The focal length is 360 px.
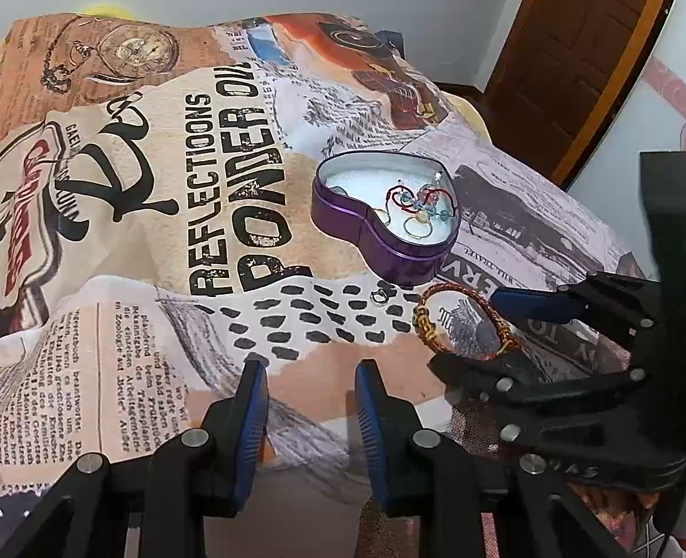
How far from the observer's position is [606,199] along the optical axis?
961mm

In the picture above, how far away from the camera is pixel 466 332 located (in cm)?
19.8

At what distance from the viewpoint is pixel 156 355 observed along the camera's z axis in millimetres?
127

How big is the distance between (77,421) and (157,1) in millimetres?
1355

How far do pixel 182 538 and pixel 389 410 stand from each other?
0.201 ft

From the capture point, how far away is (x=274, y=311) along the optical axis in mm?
174

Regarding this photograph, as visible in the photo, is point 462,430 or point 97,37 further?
point 97,37

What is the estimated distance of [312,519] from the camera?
0.326 feet

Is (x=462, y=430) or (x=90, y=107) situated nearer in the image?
(x=462, y=430)

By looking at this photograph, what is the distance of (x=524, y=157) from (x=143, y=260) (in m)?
2.107

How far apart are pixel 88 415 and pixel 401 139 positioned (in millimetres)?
333

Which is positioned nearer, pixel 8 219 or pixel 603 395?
pixel 603 395

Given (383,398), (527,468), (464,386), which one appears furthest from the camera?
(464,386)

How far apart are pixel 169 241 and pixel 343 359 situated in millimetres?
118

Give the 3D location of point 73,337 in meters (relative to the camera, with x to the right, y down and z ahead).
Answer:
(-0.109, 0.024, 0.114)

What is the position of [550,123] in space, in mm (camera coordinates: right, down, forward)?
(1139, -830, 1561)

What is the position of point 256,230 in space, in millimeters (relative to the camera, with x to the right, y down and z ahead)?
(-52, -30, 210)

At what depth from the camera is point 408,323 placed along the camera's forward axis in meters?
0.198

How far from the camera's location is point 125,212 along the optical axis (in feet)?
0.606

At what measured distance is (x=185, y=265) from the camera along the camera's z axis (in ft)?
0.591

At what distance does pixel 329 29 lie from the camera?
583 millimetres

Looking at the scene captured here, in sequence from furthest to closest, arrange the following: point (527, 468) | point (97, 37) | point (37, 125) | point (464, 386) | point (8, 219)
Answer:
point (97, 37) → point (37, 125) → point (8, 219) → point (464, 386) → point (527, 468)

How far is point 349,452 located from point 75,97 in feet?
1.542
